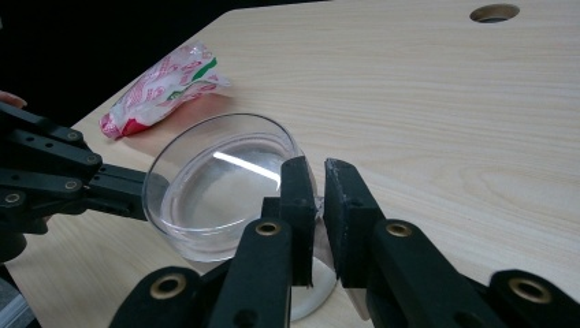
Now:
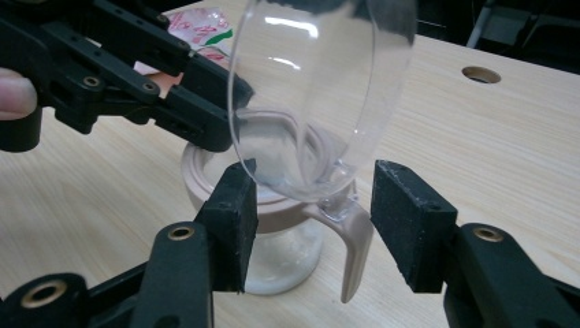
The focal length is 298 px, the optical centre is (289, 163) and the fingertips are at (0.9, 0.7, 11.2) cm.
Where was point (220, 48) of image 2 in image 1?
[207, 79]
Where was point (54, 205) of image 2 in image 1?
[96, 270]
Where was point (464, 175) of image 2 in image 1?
[490, 137]
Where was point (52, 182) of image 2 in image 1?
[92, 248]
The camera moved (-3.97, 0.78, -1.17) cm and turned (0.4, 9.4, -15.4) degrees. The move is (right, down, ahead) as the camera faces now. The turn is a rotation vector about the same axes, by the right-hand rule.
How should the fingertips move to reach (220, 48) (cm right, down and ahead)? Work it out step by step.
Same point in image 1: (207, 79)
Lens distortion: small
Without the rotation = (207, 79) rotated by (-0.4, -9.4, 15.4) degrees = (179, 50)
Parallax in x = 179 - 220 = -41 px
Pixels from centre = 179 - 289 = -110 px
Depth = (focal length * move right - pixels from centre * move ahead) / parallax = (298 * (-3.97) - (-110) * (-1.17)) / (-41) = (-1183.06 - 128.7) / (-41) = -1311.76 / (-41) = 32.0 cm
Right of the camera ≈ -7.4 cm
Down from the camera ≈ -12.5 cm
From the fingertips = (right, down, depth) - fingertips = (-7.4, -12.5, 32.0) - (0.9, 0.7, 11.2) = (-8.3, -13.2, 20.8) cm
Between the fingers? no
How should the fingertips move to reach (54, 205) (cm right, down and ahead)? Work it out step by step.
Same point in image 1: (96, 270)
Lens distortion: small
Without the rotation = (96, 270) rotated by (-0.4, -9.4, 15.4) degrees = (-9, 218)
Parallax in x = -9 - 54 = -63 px
Pixels from centre = -9 - 289 = -298 px
Depth = (focal length * move right - pixels from centre * move ahead) / parallax = (298 * (-3.97) - (-298) * (-1.17)) / (-63) = (-1183.06 - 348.66) / (-63) = -1531.72 / (-63) = 24.3 cm
Right of the camera ≈ -19.4 cm
Down from the camera ≈ 3.5 cm
From the fingertips = (right, down, depth) - fingertips = (-19.4, 3.5, 24.3) - (0.9, 0.7, 11.2) = (-20.3, 2.8, 13.1) cm
Between the fingers? no
